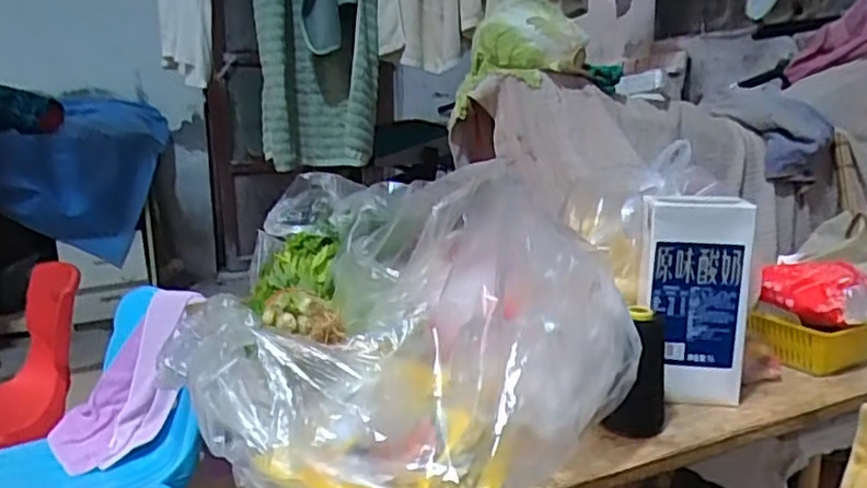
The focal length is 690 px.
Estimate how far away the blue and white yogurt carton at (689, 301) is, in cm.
65.7
